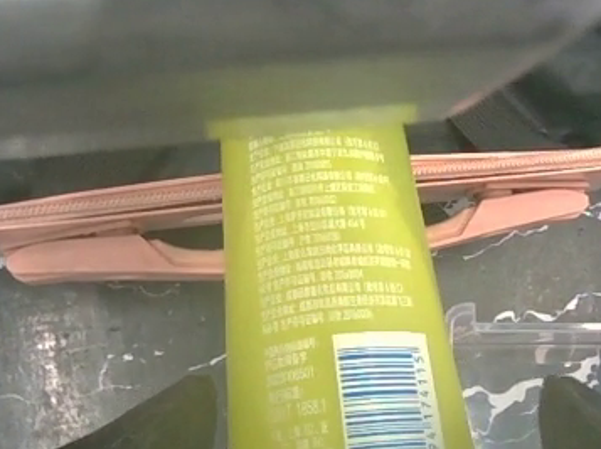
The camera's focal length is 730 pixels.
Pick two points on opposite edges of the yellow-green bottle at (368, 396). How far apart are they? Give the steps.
True size ≈ 4.0 cm
Edge pixels: (229, 407), (458, 389)
Size in pixels = √((458 - 229)² + (407 - 389)²) = 230 px
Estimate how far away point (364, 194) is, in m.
0.139
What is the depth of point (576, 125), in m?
0.348
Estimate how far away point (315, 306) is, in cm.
12.7
